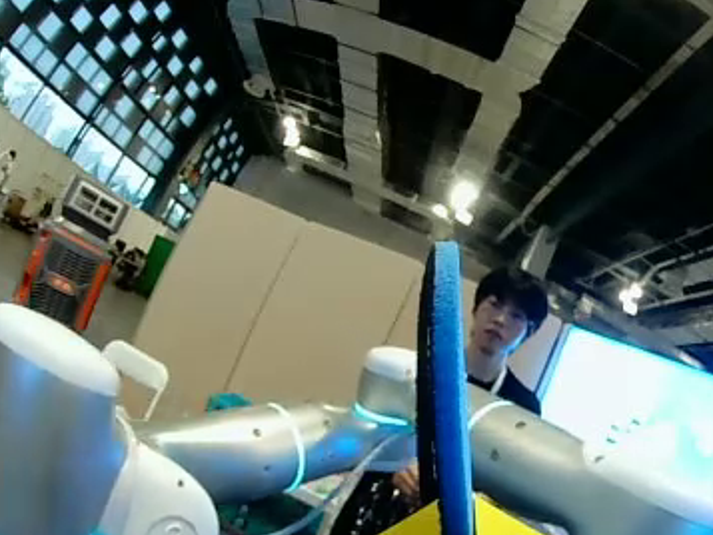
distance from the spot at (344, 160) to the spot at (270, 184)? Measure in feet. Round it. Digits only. 6
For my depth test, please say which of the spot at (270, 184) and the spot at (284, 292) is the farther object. spot at (270, 184)
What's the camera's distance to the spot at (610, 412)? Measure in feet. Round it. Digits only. 5
